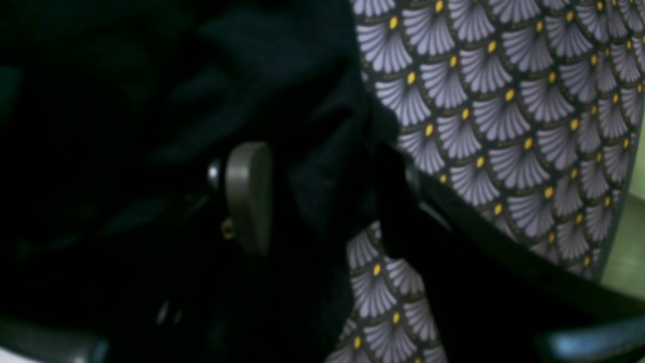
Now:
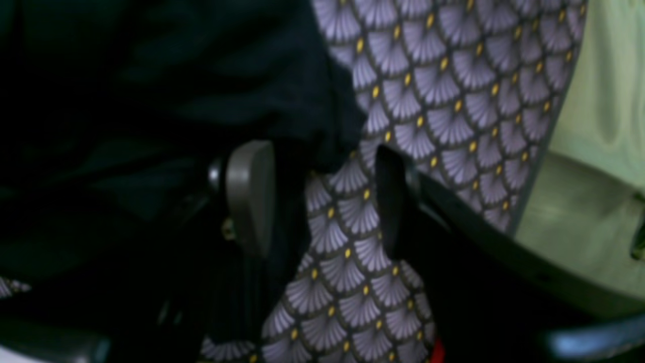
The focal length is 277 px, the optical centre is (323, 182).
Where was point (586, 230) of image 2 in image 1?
out of view
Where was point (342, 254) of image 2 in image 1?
[390, 318]
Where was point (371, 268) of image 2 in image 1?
[423, 335]
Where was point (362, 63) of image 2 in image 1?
[414, 100]
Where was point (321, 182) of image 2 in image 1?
[366, 234]
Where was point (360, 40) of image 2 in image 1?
[411, 73]
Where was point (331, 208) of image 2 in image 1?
[378, 264]
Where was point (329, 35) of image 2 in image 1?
[377, 70]
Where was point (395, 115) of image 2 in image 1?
[452, 156]
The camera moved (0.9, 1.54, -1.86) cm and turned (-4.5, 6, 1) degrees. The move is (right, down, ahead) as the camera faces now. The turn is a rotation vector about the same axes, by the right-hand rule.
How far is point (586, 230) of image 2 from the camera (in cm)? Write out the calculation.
Match in image 1: out of view, so can't triangulate
Depth ≈ 26.0 cm
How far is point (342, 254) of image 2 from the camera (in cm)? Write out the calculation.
Match in image 1: (390, 318)
Lens distortion: small
Corrected for the turn = (390, 318) rotated by (4.5, -6, -1) degrees = (360, 289)
Parallax in y = 289 - 254 = 35 px
Pixels from centre = 289 - 182 = 107 px
Depth = (focal length · move down - pixels from centre · move ahead) / parallax = (277 · 1.54 - 107 · (-1.86)) / 35 = (426.58 - (-199.02)) / 35 = 625.6 / 35 = 17.9 cm
